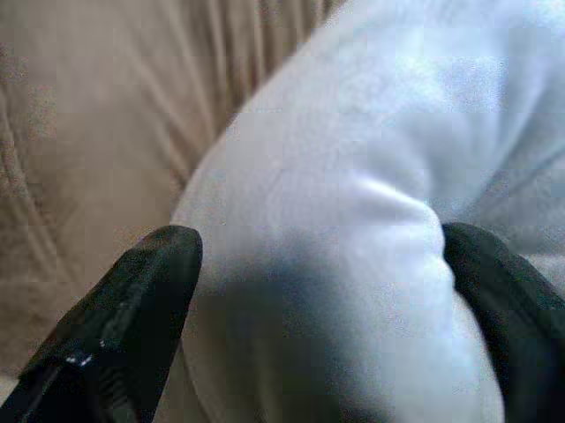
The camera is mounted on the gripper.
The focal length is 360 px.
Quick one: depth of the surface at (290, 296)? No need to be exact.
Approximately 8 centimeters.
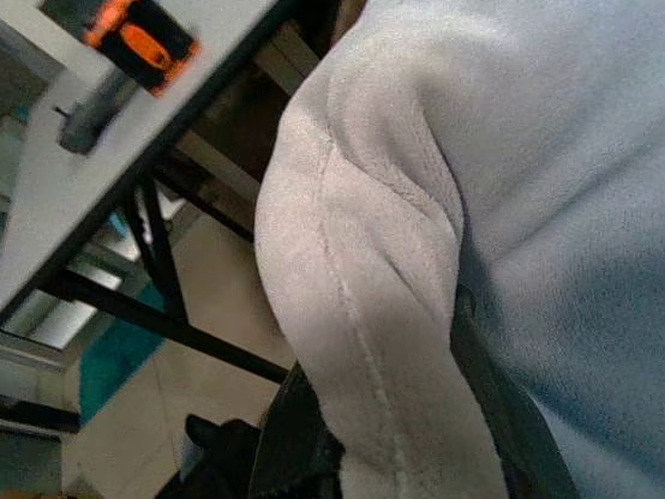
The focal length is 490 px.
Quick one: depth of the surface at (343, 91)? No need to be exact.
Approximately 8 centimeters.
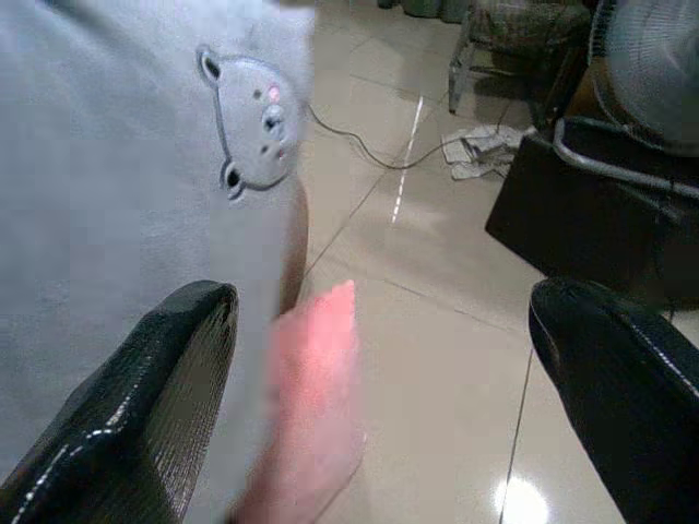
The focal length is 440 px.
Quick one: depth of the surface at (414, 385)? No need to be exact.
Approximately 91 centimeters.
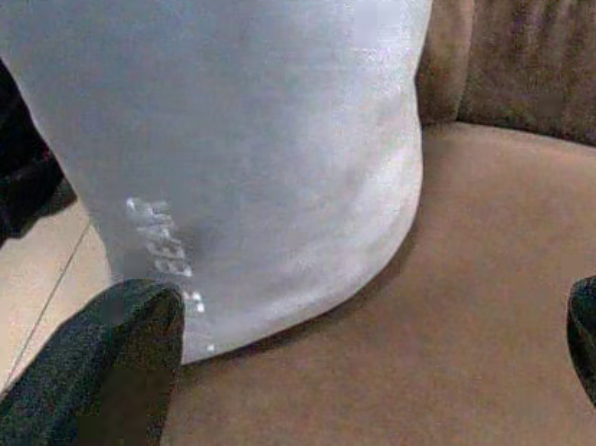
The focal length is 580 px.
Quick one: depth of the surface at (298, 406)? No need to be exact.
Approximately 40 centimeters.
